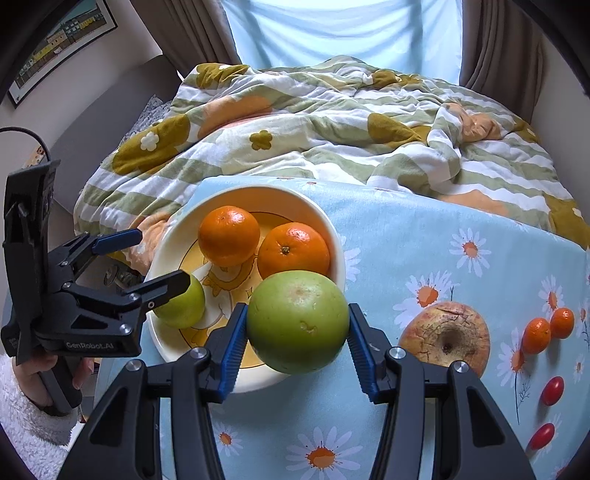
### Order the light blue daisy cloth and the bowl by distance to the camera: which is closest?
Pretty sure it's the light blue daisy cloth.

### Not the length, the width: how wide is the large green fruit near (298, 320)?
It measures about 1.8 in.

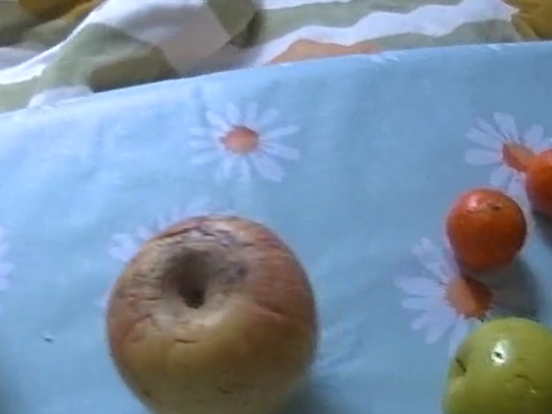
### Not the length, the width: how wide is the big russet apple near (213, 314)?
It measures about 2.7 in.

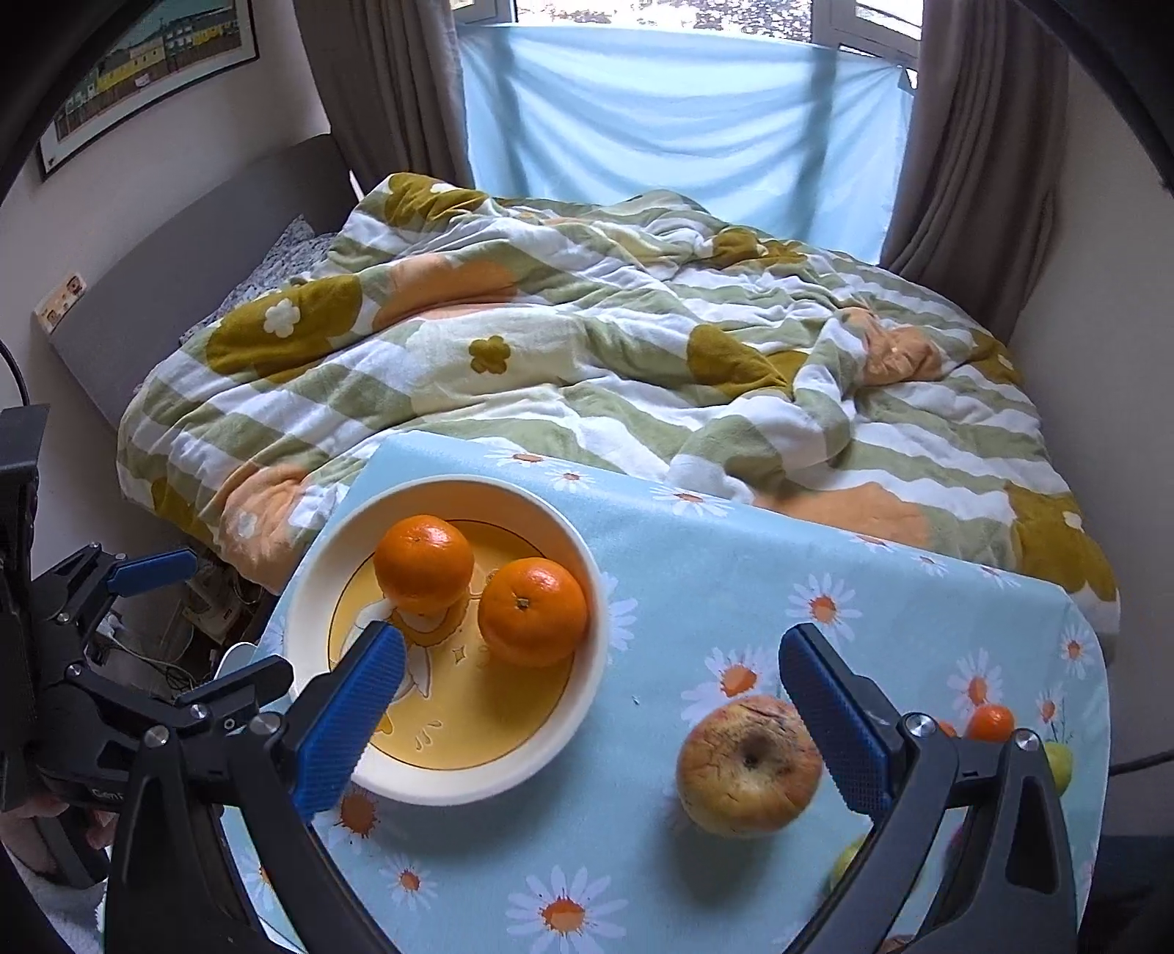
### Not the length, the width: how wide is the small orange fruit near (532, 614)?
It measures about 2.2 in.

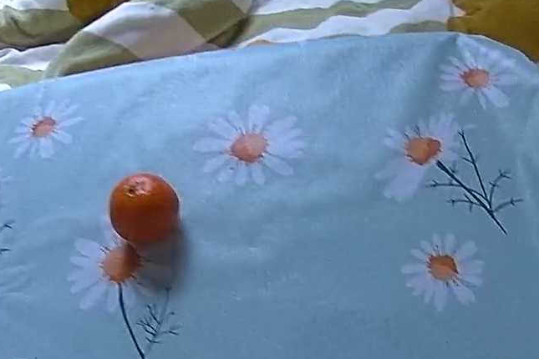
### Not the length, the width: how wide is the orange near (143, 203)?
It measures about 1.4 in.

